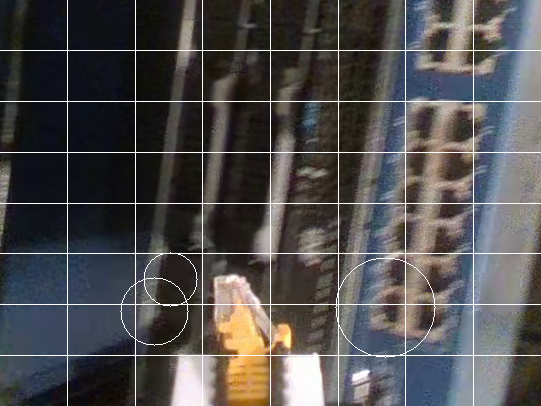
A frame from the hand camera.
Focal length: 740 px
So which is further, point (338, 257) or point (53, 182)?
That would be point (53, 182).
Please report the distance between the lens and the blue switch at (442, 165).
0.275 m from the camera.
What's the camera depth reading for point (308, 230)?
The depth is 0.284 m.
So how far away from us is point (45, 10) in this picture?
I'd say 0.371 m.
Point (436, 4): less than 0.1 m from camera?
Nope
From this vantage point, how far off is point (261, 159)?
Approximately 0.289 m.
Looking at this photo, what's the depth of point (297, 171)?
About 0.285 m.
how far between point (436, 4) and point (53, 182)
About 0.236 m apart.
